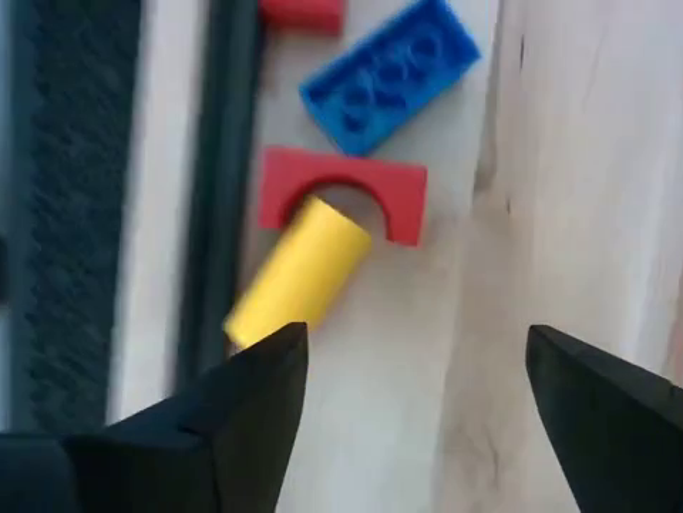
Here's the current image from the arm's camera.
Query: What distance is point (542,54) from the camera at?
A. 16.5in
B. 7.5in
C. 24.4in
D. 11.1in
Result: B. 7.5in
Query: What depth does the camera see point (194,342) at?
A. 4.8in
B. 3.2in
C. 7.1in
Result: C. 7.1in
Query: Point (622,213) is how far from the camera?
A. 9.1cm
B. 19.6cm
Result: B. 19.6cm
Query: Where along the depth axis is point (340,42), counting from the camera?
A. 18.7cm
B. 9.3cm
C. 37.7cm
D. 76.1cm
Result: A. 18.7cm
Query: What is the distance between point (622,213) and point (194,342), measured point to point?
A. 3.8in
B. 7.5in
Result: B. 7.5in
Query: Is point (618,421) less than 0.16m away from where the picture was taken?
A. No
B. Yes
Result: B. Yes
